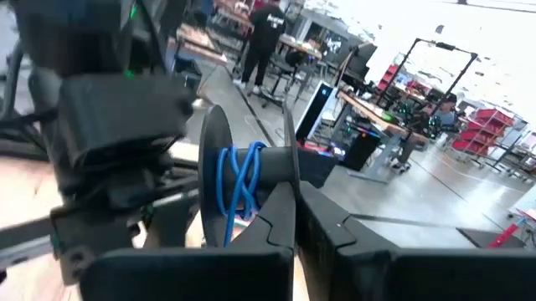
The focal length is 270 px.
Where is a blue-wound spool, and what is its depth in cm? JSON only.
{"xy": [244, 213], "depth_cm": 12.2}
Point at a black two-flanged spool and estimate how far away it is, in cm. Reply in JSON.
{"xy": [280, 171], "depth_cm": 11.9}
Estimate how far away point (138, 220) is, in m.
0.164
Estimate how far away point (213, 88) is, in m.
4.098
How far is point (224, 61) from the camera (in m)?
2.040
